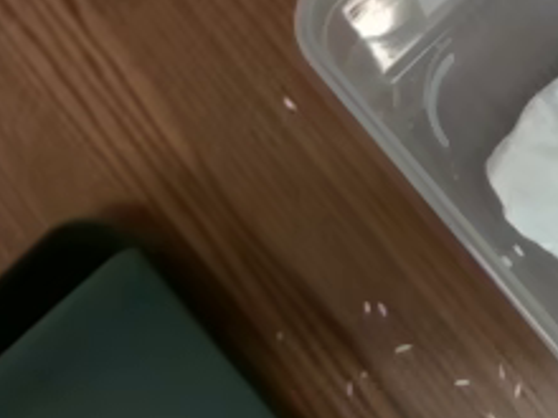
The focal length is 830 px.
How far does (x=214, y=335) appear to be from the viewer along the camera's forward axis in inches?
14.35

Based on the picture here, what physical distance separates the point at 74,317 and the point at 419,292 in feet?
0.493

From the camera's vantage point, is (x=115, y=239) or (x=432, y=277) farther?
(x=115, y=239)

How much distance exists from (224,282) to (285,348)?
0.128 feet

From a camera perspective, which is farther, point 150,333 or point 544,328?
point 150,333

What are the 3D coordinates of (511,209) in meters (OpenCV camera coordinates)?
(0.089, 0.000, 0.310)

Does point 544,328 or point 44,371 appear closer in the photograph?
point 544,328

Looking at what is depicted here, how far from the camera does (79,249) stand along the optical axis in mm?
375

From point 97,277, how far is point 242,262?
0.063 metres

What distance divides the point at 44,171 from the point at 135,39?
71 millimetres

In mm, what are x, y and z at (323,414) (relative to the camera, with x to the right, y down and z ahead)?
(19, 88, 350)

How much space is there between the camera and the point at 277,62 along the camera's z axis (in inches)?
14.60

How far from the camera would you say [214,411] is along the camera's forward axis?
36.0 centimetres

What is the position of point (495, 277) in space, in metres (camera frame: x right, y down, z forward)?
(0.089, 0.028, 0.332)

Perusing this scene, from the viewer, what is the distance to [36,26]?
1.322 ft

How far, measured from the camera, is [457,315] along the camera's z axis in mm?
338

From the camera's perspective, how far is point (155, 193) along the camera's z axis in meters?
0.380

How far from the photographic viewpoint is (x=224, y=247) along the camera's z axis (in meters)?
0.369

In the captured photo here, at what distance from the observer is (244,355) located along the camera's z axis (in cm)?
36.2

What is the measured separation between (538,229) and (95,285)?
192mm

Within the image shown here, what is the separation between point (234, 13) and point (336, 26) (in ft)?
0.154
